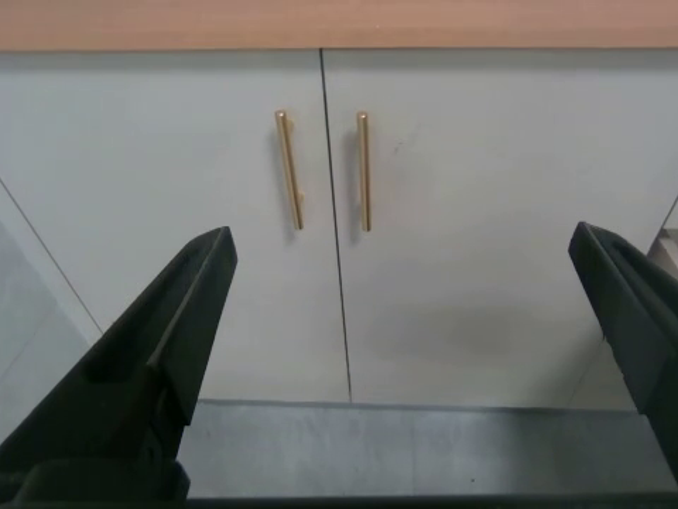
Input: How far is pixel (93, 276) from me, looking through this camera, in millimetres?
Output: About 650 mm
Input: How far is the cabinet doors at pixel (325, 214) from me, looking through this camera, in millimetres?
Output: About 549 mm
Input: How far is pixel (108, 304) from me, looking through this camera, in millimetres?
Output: About 687 mm
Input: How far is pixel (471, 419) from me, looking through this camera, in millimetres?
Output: About 903 mm
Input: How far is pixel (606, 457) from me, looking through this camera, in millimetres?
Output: About 827 mm
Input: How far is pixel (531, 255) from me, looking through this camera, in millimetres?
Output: About 573 mm
